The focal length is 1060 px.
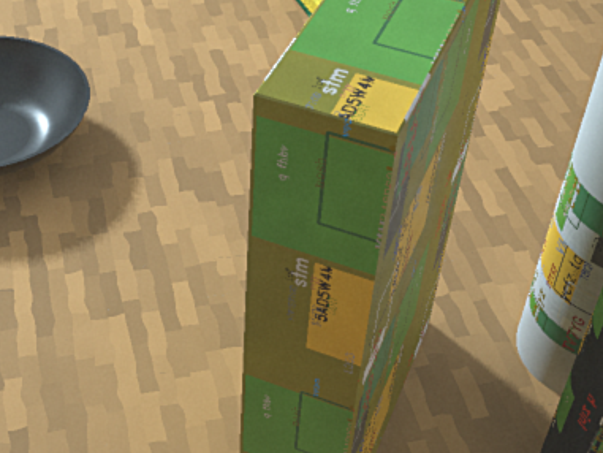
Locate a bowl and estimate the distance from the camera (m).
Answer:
[2, 105], 0.848 m

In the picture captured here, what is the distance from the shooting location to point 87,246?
2.446 feet

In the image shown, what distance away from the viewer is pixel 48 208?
2.530 feet

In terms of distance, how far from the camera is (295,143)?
1.273 ft

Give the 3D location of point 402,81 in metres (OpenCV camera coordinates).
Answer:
(0.037, -0.053, 0.391)

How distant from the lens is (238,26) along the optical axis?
95.9 centimetres

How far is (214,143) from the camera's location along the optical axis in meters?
0.836

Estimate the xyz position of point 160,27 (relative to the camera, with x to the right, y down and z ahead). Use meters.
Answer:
(-0.127, -0.179, 0.949)

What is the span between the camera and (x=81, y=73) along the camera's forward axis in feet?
2.708

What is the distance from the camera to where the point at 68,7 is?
965mm

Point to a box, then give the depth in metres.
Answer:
[360,203], 0.395 metres

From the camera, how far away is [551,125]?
2.884ft
